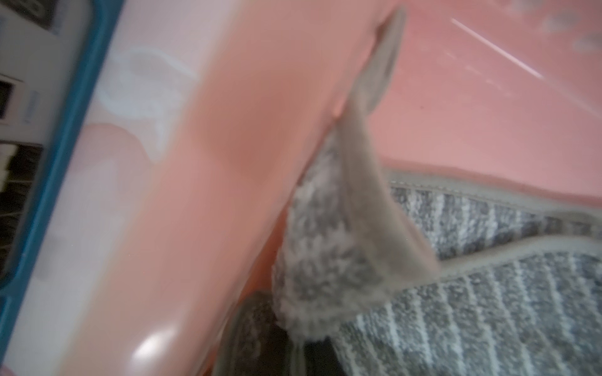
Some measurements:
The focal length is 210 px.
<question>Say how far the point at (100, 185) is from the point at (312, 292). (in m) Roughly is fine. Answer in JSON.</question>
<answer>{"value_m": 0.11}</answer>
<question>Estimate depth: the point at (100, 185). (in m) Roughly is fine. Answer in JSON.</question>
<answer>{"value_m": 0.10}</answer>
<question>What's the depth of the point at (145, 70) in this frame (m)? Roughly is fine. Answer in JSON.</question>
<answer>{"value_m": 0.09}</answer>
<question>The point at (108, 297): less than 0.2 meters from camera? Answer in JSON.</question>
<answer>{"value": true}</answer>
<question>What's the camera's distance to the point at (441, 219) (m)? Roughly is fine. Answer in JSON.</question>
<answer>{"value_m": 0.09}</answer>
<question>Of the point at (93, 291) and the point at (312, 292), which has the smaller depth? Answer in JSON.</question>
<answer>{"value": "point at (312, 292)"}</answer>
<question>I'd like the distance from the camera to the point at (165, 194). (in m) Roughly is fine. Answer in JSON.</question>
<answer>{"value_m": 0.10}</answer>
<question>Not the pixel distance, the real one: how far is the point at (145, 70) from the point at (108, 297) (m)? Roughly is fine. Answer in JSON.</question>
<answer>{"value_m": 0.10}</answer>
